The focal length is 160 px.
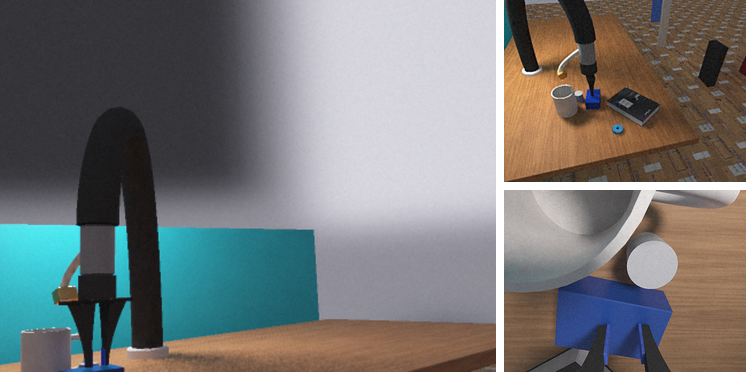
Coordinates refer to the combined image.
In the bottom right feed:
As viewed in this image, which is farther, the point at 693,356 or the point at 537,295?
the point at 693,356

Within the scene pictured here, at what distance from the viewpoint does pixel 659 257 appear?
0.100 meters

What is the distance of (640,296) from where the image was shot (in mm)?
129

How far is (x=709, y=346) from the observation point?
17.9 cm

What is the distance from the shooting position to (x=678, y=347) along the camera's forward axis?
180 mm

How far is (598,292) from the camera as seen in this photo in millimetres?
121

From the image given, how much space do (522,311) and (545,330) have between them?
30 mm

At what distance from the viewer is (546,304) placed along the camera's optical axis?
0.157 metres

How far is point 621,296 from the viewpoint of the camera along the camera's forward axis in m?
0.122

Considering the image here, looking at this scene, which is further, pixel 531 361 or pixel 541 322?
pixel 531 361

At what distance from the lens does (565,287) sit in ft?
0.380

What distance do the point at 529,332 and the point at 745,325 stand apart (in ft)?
0.746

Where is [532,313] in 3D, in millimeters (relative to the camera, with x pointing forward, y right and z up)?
(161, -93, -33)

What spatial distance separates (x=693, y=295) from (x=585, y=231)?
11.2cm

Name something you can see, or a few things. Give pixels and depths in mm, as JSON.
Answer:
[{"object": "box", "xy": [612, 309], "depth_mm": 118}, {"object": "cylinder", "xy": [650, 261], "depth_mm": 101}]

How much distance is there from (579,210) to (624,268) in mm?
57

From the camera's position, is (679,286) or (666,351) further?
(666,351)

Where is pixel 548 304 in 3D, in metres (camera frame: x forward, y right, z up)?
(0.156, -0.075, -0.023)
